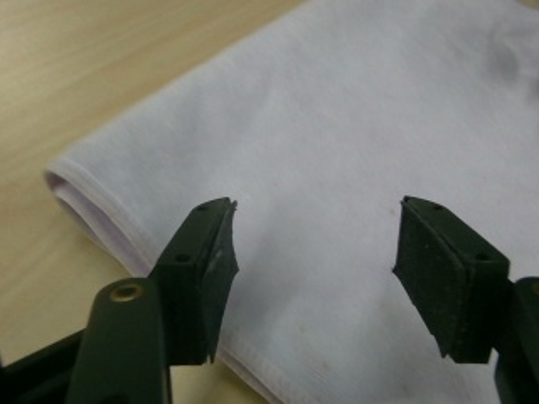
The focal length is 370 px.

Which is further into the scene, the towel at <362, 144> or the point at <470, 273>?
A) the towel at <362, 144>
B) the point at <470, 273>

A) the towel at <362, 144>

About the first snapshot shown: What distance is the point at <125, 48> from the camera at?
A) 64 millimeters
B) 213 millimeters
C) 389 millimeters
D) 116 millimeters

B) 213 millimeters

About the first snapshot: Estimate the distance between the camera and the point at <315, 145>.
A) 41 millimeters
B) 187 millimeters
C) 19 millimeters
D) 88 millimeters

B) 187 millimeters

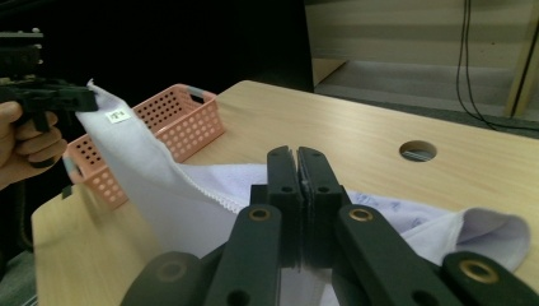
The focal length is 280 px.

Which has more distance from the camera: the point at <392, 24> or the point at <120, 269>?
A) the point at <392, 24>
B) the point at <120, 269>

A) the point at <392, 24>

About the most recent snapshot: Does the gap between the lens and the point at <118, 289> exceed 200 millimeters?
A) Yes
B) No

A) Yes

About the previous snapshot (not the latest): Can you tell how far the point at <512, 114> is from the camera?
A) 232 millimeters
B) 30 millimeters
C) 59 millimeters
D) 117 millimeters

A) 232 millimeters

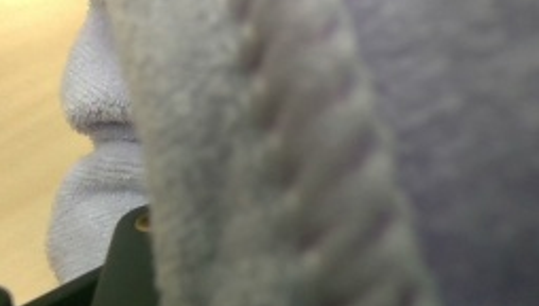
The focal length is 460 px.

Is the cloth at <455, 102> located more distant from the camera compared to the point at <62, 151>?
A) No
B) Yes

A) No

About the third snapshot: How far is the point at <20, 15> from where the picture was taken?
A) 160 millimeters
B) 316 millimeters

B) 316 millimeters

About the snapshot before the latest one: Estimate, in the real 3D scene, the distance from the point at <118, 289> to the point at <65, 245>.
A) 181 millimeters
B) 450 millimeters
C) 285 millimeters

A) 181 millimeters

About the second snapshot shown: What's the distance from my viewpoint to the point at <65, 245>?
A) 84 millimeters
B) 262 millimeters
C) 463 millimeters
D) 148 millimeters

C) 463 millimeters

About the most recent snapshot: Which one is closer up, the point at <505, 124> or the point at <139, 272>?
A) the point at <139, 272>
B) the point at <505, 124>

B) the point at <505, 124>

